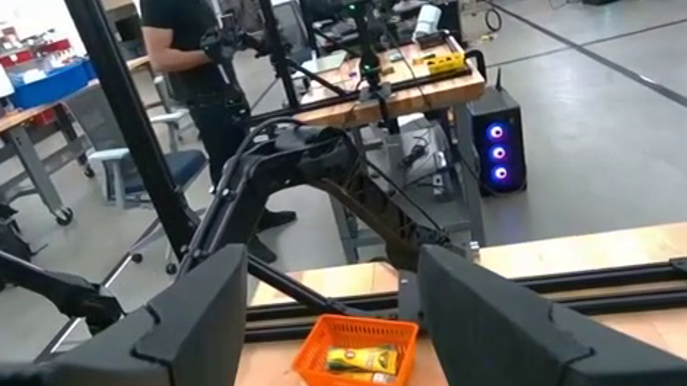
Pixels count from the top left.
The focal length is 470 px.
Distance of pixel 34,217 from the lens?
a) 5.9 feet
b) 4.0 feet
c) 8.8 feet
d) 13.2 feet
d
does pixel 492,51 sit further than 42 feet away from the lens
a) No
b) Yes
a
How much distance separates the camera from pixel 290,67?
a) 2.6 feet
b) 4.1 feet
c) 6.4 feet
c
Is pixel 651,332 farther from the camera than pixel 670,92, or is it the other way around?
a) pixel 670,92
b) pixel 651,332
a
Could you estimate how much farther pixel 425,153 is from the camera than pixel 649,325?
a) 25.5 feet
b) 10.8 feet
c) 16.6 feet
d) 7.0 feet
d
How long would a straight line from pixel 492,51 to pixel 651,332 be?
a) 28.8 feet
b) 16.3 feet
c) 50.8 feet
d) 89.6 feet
b
